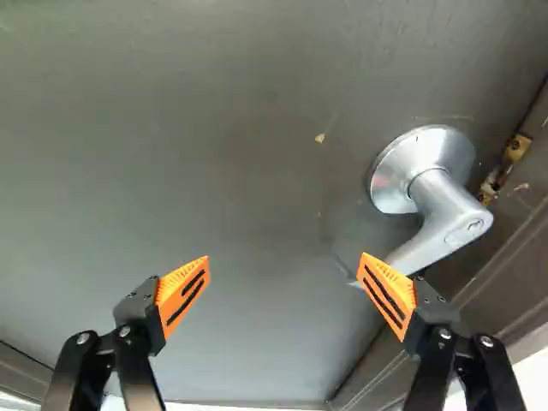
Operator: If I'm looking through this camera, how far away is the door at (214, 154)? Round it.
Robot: Its depth is about 6 inches.
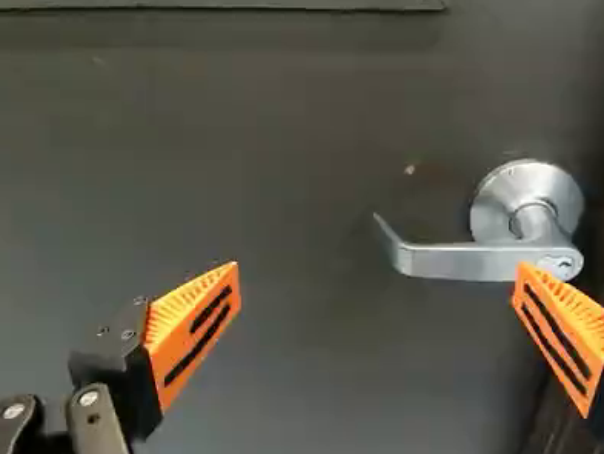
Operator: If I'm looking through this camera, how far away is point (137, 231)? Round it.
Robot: Its depth is about 14 inches.
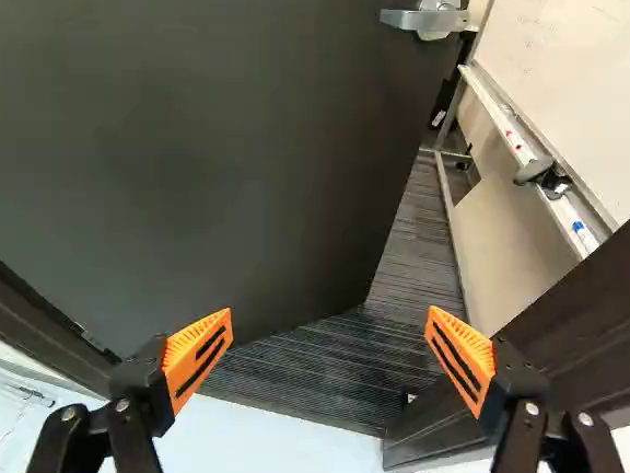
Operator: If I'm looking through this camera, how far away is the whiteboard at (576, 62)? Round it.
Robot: Its depth is about 29 inches.
